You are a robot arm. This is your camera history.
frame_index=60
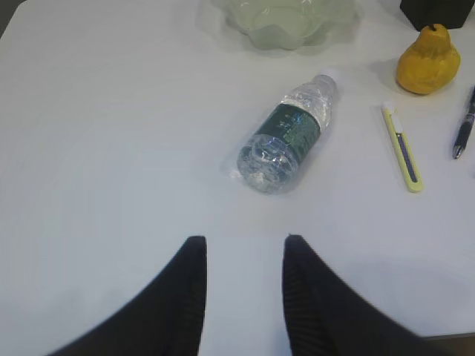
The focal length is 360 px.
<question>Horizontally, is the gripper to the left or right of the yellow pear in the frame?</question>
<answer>left</answer>
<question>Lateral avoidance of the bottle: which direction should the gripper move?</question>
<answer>left</answer>
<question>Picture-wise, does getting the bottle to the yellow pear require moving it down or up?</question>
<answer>up</answer>
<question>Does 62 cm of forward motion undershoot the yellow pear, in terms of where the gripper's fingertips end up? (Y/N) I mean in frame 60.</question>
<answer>N</answer>
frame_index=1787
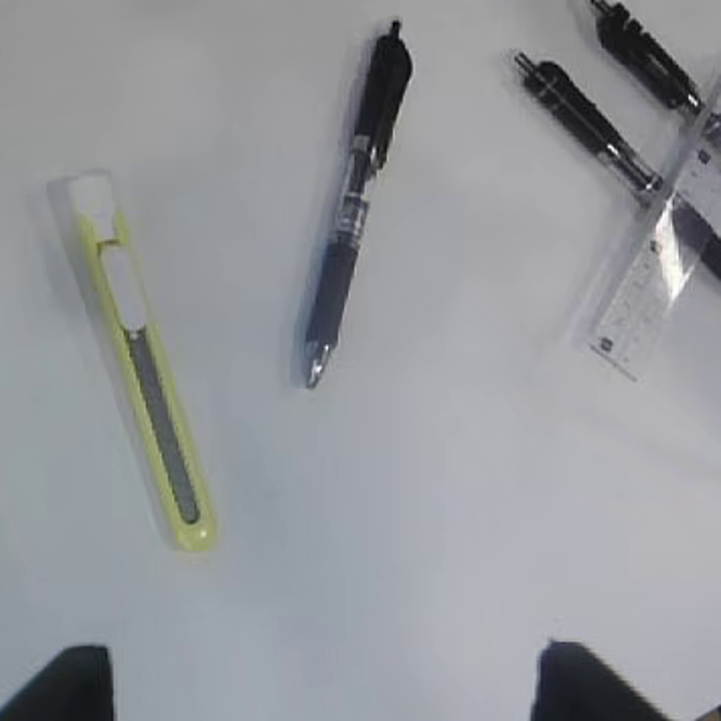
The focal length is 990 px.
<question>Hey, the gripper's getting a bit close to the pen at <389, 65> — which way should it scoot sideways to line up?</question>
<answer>right</answer>
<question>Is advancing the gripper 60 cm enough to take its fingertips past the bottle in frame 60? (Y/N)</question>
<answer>Y</answer>
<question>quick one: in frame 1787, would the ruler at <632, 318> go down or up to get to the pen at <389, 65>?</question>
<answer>up</answer>
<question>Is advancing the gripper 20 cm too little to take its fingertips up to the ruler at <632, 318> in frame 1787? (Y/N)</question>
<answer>Y</answer>
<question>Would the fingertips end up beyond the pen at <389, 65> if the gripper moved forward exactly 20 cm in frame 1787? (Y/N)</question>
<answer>N</answer>
